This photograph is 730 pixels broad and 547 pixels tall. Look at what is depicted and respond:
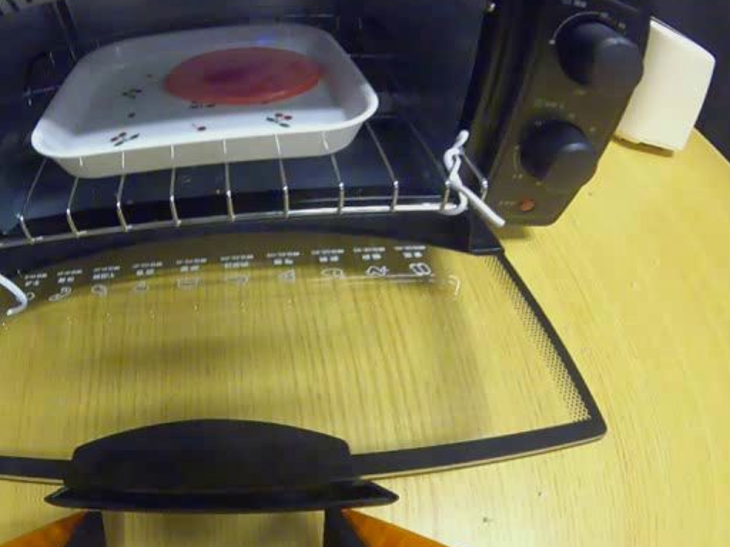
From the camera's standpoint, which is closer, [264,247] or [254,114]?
[254,114]

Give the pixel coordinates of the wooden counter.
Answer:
[689, 372]

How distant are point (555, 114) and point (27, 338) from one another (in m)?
0.28

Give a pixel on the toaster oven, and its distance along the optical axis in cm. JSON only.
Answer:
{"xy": [233, 86], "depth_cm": 20.3}

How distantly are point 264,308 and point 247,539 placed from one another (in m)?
0.12

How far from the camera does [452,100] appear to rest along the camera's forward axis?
208 mm

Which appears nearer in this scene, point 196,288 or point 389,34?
point 196,288

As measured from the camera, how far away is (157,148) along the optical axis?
0.553 feet

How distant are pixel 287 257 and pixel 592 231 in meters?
0.21

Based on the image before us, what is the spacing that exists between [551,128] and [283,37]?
158 mm

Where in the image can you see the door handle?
[218, 467]

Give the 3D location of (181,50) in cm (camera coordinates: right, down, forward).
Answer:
(-9.2, -15.4, 23.0)

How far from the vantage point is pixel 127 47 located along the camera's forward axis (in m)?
0.22

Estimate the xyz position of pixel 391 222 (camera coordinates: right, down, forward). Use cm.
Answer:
(1.3, -2.7, 21.9)

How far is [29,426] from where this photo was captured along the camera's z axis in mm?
157

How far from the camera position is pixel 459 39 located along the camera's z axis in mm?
185

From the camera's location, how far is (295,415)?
18.4 centimetres

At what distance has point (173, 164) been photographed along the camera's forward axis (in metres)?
0.18

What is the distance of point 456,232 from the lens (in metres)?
0.22

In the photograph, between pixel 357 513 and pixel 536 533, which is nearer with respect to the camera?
pixel 357 513
